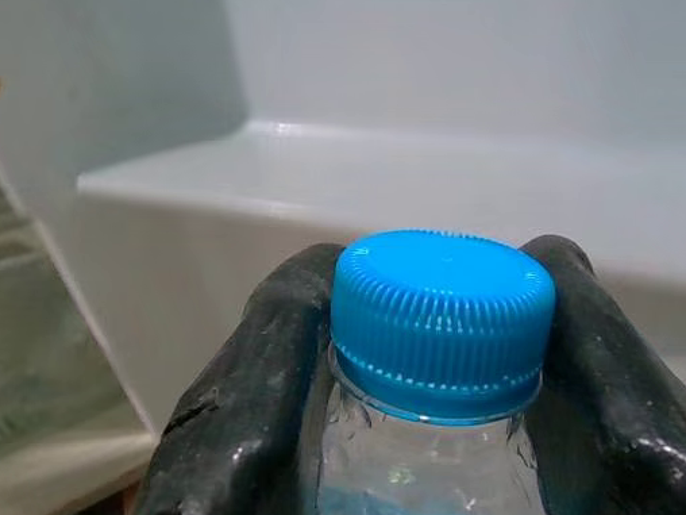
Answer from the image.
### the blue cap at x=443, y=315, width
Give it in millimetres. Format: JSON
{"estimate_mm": 28}

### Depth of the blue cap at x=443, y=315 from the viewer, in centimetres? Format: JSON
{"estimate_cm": 6}

